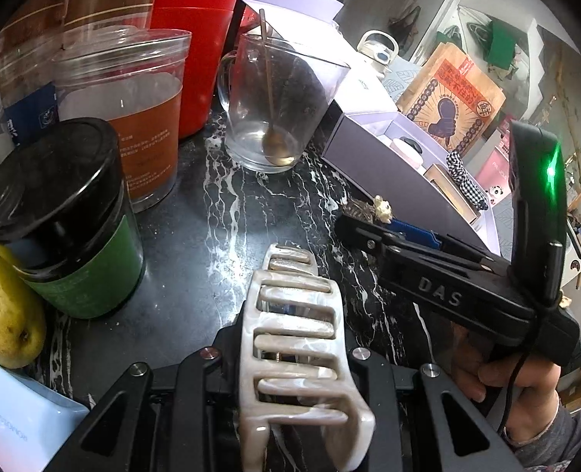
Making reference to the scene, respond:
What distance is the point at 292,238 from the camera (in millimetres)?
168

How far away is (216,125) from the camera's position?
224 millimetres

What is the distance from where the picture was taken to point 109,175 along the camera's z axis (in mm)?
64

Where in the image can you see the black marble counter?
(206,233)

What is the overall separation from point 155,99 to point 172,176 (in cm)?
6.4

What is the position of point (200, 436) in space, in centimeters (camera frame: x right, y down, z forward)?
(-2.2, 4.9, 4.0)

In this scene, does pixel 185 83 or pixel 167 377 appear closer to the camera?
pixel 167 377

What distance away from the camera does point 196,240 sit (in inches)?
5.55

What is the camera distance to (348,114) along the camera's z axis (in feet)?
0.675

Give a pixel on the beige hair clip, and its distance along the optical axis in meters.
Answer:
(299, 345), 0.069 meters

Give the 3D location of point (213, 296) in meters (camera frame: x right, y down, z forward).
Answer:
(-0.043, 0.034, 0.124)

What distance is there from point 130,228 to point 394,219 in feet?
0.637

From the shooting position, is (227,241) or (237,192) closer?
(227,241)

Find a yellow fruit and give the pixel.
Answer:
(2,314)

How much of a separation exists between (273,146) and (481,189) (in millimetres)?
365

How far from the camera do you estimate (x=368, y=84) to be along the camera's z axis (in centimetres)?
28.0

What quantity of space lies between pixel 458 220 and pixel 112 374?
0.275m

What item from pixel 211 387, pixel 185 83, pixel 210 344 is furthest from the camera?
pixel 185 83

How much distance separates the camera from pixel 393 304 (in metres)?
0.164

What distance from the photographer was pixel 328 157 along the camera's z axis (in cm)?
23.9
